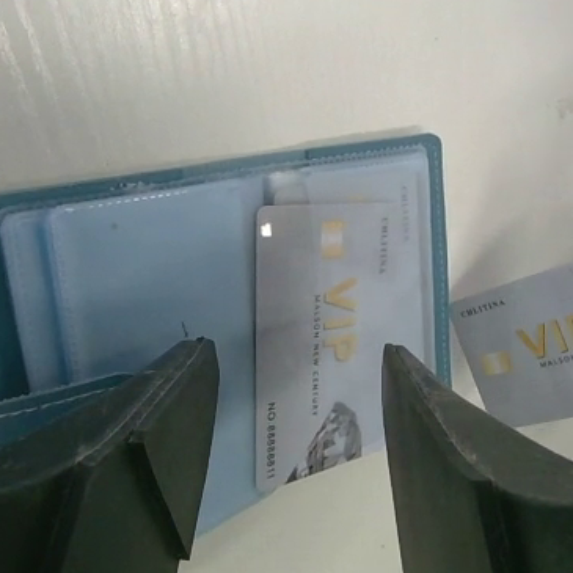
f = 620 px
(1) Estimate the camera's range to the card at x=565, y=341. (Unit: m) Number only.
Solution: 0.216
(2) How far do I shift left or right to line up with the card at x=565, y=341 in m?
Solution: 0.092 to the right
